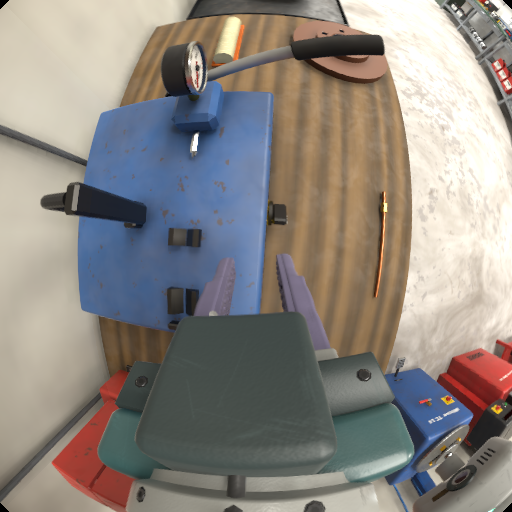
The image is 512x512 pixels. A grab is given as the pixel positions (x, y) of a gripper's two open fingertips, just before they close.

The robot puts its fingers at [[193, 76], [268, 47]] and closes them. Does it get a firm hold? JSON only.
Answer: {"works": false, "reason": "finger_hits_object"}

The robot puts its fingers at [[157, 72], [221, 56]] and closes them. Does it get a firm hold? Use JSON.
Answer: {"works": true}

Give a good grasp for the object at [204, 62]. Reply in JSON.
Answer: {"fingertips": [[157, 74], [216, 64]]}

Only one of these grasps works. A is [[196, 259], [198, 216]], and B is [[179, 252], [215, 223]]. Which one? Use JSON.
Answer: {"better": "A", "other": "slips"}

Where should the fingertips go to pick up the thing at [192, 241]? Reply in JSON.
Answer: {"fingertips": [[195, 210], [199, 265]]}

